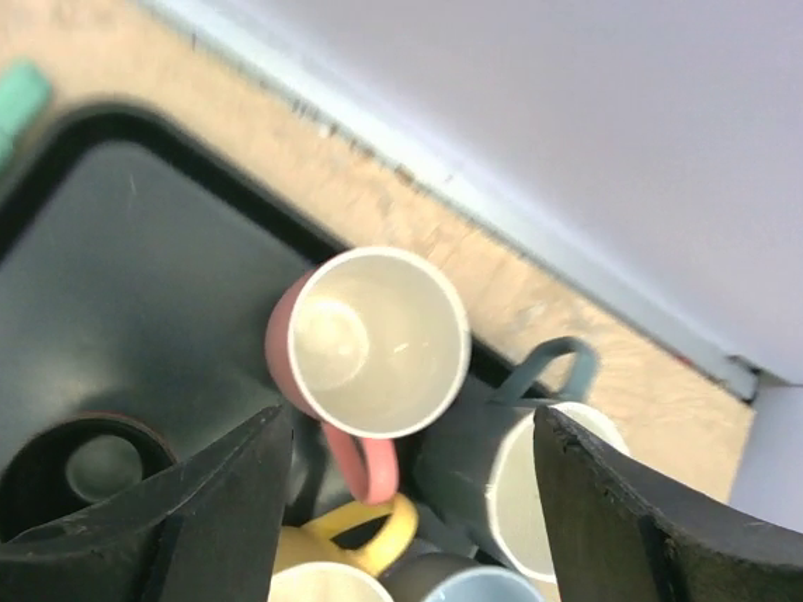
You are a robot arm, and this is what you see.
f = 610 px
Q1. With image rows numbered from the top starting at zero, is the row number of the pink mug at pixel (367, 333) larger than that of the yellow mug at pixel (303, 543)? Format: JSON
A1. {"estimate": "no"}

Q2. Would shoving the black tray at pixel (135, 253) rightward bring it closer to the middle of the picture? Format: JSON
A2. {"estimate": "yes"}

